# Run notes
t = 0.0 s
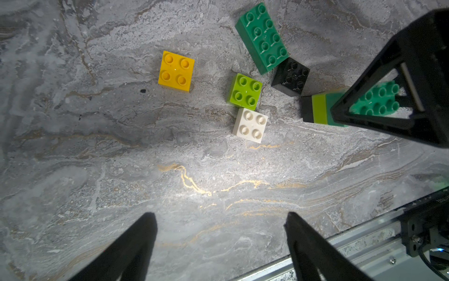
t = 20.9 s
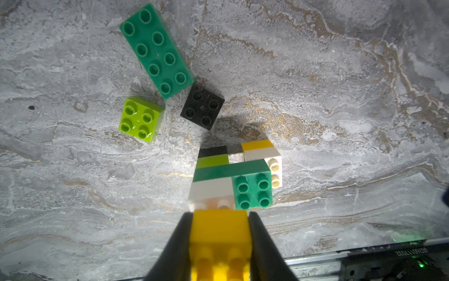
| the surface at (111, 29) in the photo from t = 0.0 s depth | 165 mm |
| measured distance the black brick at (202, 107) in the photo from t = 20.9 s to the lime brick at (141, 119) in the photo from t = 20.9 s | 59 mm |
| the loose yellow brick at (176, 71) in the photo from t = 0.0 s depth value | 162 mm |
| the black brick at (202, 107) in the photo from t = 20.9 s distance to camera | 145 mm |
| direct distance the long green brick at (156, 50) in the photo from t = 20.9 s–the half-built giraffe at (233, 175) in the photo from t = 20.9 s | 114 mm |
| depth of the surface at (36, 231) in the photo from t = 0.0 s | 169 mm |
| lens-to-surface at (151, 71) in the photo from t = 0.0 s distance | 176 mm |
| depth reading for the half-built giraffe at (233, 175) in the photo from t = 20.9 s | 126 mm |
